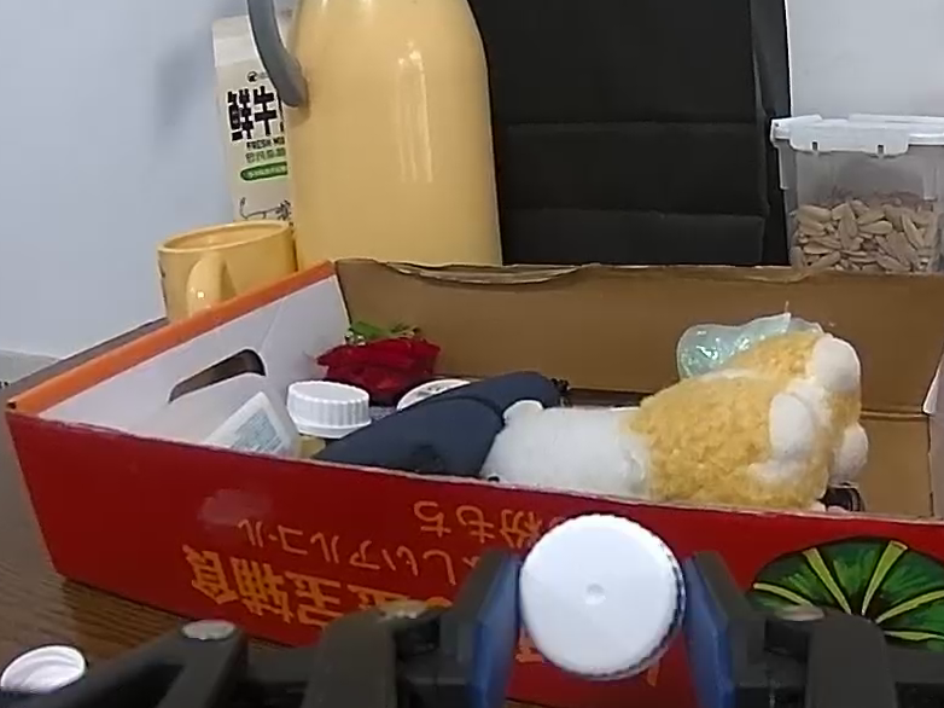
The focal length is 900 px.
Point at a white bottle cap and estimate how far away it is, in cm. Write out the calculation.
Location: (596, 581)
Endpoints: (600, 514), (600, 678)
Apparent size = 678 - 514 = 164 px
Actual size ≈ 2.5 cm
Depth = focal length · actual size / apparent size = 900 · 2.5 / 164 = 13.7 cm
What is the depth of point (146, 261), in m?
0.995
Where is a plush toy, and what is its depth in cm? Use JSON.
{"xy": [764, 428], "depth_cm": 24.3}
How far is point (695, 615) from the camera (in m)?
0.120
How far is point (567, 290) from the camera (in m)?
0.440
